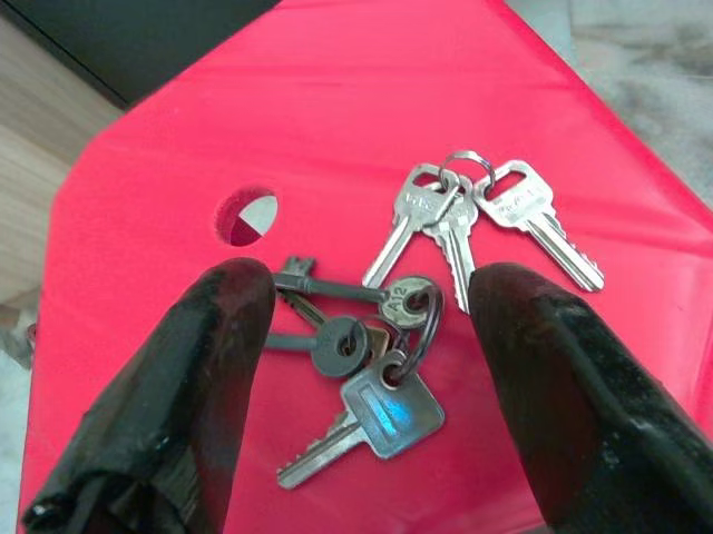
(1) If you measured straight from the surface at (271, 196) to the surface at (481, 180) with a ruler, what would you get? [mm] Answer in JSON.
Solution: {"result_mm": 92}
(2) Please give distance of the surface at (300, 392) from the surface at (469, 507). [mm] Answer in JSON.
Solution: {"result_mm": 56}
(3) I want the depth gap: how far behind the surface at (469, 507) is the surface at (36, 168)? [mm] Answer in JSON.
Solution: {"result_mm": 511}
(4) Tell me if the surface at (271, 196) is farther away than the surface at (481, 180). Answer in JSON.
Solution: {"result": true}
(5) Is it the case that the surface at (347, 17) lies farther from the camera than the surface at (643, 216)? Answer in JSON.
Solution: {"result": true}
(6) I'm wondering how far the surface at (36, 168) is from the surface at (643, 216). [mm] Answer in JSON.
Solution: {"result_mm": 726}
(7) Depth reading at the surface at (300, 392)? [mm] Answer in JSON.
Solution: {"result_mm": 134}
